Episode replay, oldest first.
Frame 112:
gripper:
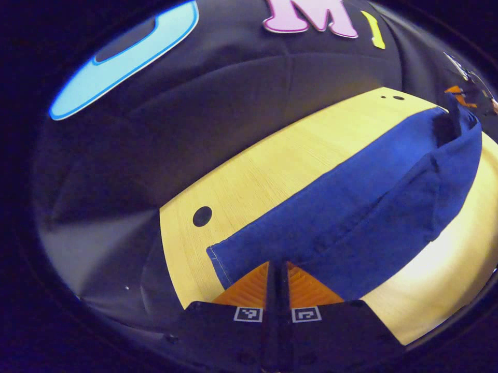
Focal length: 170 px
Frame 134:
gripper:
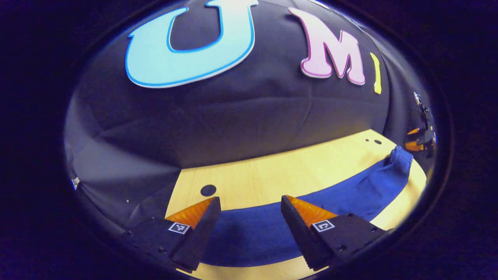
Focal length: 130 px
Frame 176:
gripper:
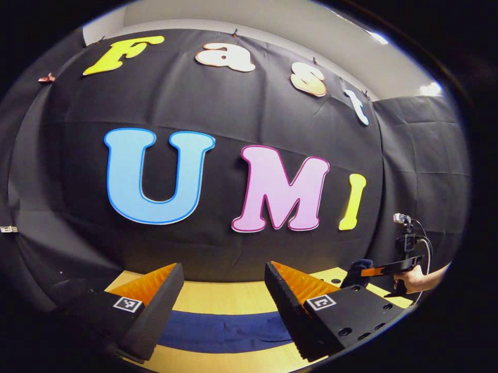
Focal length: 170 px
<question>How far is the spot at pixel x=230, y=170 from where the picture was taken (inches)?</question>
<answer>The spot at pixel x=230, y=170 sits 19.0in from the camera.</answer>
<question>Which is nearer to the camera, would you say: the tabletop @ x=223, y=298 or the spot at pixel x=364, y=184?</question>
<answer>Measured from the camera, the closer of the tabletop @ x=223, y=298 and the spot at pixel x=364, y=184 is the tabletop @ x=223, y=298.</answer>
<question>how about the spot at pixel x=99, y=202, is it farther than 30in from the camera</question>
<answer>no</answer>
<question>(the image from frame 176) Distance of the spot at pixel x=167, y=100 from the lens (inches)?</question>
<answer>The photo places the spot at pixel x=167, y=100 at a depth of 15.7in.</answer>
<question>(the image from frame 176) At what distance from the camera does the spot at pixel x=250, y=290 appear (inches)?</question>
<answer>The spot at pixel x=250, y=290 lies at roughly 22.5in from the camera.</answer>
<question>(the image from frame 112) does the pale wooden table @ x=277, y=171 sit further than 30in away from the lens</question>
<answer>no</answer>
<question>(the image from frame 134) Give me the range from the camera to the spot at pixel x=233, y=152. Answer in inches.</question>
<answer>The z-distance from the camera to the spot at pixel x=233, y=152 is 16.2in.</answer>
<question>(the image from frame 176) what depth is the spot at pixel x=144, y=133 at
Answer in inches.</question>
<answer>The distance between the camera and the spot at pixel x=144, y=133 comes out to 14.9in.</answer>
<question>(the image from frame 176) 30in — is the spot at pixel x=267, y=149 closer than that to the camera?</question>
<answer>yes</answer>
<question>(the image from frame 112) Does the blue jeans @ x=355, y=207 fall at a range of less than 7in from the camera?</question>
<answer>no</answer>
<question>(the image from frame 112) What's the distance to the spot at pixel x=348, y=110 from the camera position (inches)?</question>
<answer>The depth of the spot at pixel x=348, y=110 is 16.8in.</answer>
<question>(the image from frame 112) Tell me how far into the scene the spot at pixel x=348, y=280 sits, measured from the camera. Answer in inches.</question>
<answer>The distance from the camera to the spot at pixel x=348, y=280 is 5.9in.</answer>
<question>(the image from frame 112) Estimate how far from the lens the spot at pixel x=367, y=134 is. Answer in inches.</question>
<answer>The z-distance from the camera to the spot at pixel x=367, y=134 is 12.9in.</answer>
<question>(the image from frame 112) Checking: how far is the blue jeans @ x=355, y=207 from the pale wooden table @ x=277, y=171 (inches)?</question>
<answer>The blue jeans @ x=355, y=207 and the pale wooden table @ x=277, y=171 sit about 7.4in from each other.</answer>
